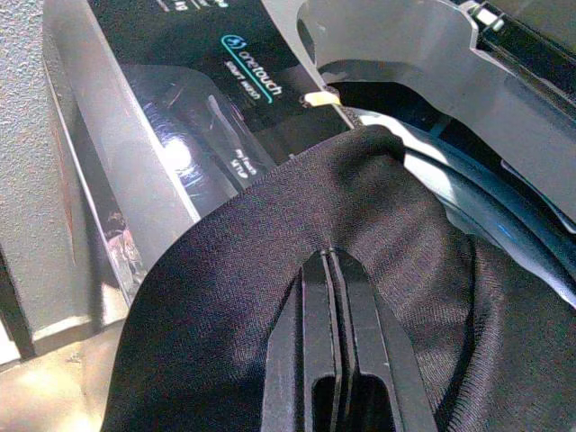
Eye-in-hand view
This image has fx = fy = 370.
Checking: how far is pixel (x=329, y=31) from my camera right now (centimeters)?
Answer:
roughly 28.7cm
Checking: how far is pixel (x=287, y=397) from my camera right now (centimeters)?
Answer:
roughly 6.3cm
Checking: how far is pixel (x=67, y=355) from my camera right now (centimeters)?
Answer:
roughly 76.8cm
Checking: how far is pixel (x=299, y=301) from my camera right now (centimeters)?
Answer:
roughly 8.6cm
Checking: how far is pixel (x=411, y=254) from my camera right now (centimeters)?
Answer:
roughly 12.3cm
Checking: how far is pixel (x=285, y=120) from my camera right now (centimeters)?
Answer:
roughly 15.6cm
